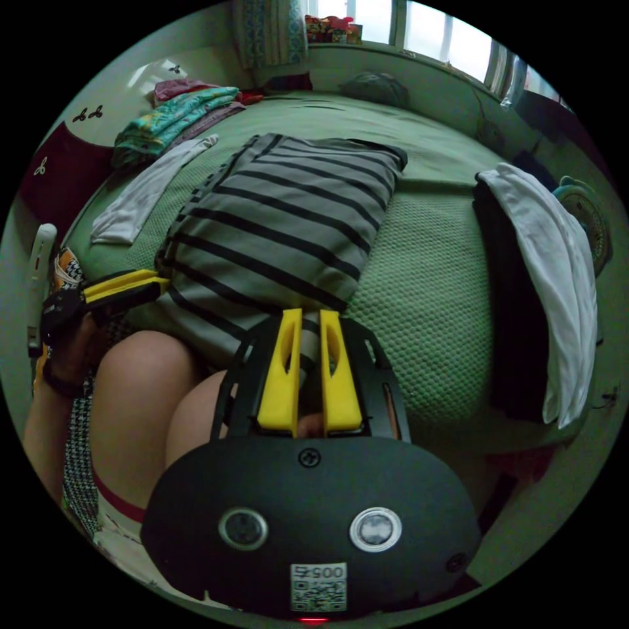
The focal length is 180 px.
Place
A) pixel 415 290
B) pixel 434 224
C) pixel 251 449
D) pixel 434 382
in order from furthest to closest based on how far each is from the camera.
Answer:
pixel 434 224 > pixel 415 290 > pixel 434 382 > pixel 251 449

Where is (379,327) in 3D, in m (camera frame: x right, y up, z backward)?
(0.064, -0.008, -0.180)

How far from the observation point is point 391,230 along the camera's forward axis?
8.82 inches

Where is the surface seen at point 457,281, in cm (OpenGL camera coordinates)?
(18.2, 5.0, -19.5)

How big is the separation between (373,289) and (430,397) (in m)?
0.134

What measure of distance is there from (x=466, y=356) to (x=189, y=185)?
53.1 centimetres

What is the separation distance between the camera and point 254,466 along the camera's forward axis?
0.042 metres

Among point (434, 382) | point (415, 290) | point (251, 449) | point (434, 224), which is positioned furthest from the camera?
point (434, 224)

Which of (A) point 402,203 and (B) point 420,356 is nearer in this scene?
(B) point 420,356

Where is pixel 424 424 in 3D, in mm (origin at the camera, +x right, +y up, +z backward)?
(123, -119, -169)

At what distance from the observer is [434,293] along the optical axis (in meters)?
0.191

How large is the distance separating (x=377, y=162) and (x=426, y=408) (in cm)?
33.5

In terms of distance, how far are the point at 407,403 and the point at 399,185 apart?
1.086ft

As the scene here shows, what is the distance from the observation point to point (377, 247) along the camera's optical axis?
0.217m

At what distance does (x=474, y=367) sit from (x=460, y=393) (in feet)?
0.112

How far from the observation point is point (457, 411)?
0.524 feet

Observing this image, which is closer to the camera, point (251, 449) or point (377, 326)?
point (251, 449)

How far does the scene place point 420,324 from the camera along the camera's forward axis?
18.1 cm

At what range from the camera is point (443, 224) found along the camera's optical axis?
0.737 ft

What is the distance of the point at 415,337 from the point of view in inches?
6.99

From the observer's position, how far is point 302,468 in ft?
0.138

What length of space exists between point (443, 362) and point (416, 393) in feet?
0.151
